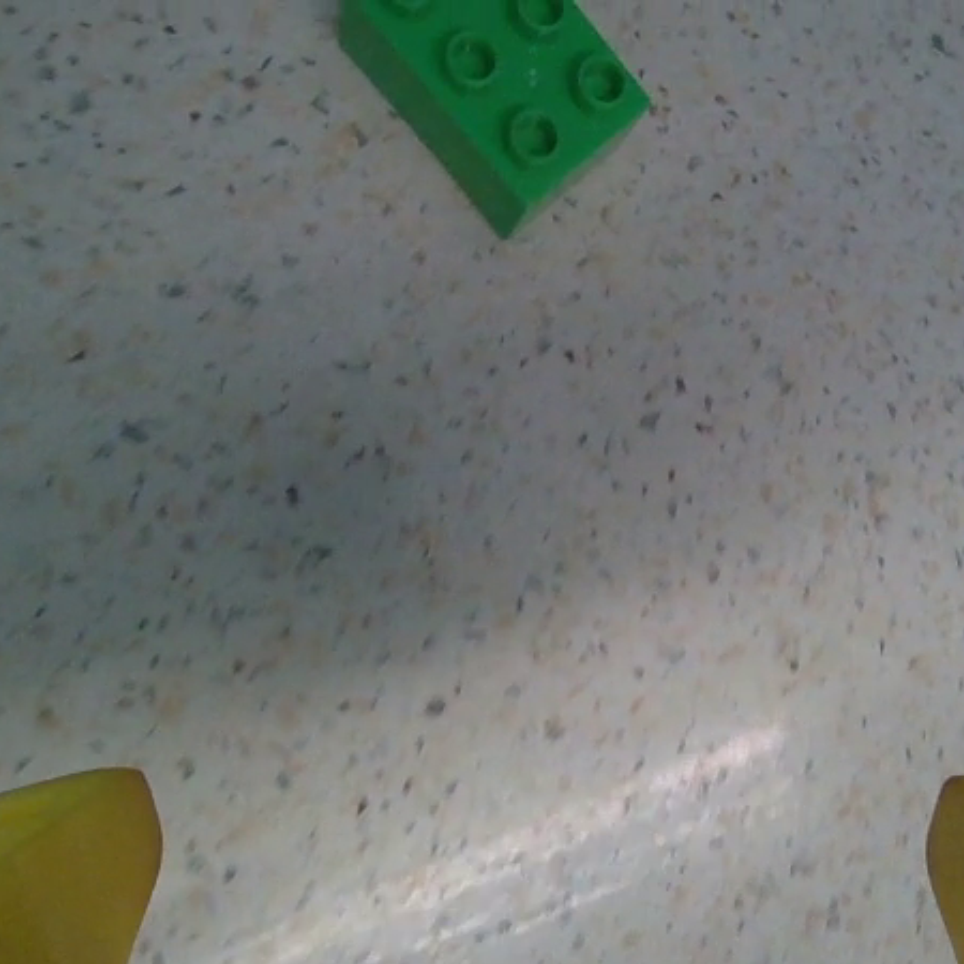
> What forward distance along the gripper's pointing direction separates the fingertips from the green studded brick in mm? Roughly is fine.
94 millimeters.
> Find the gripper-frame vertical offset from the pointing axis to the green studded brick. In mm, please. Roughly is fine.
73 millimeters up.
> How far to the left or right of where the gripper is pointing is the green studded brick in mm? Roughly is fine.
8 millimeters to the left.
